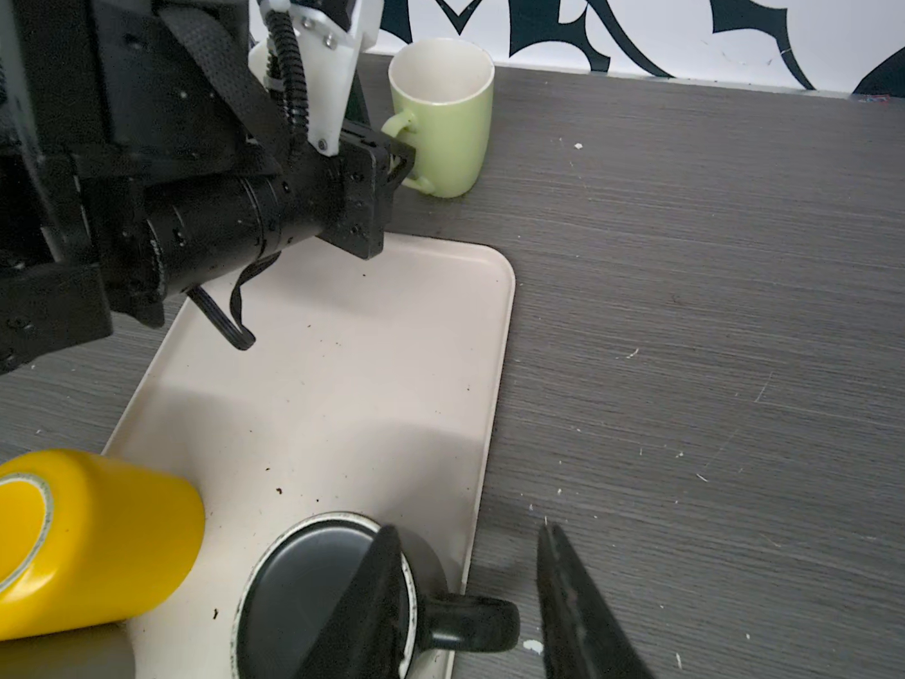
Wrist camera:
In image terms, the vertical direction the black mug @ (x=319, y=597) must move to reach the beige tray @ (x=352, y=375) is up.
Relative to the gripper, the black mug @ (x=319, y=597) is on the left.
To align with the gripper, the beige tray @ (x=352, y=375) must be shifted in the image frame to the right.
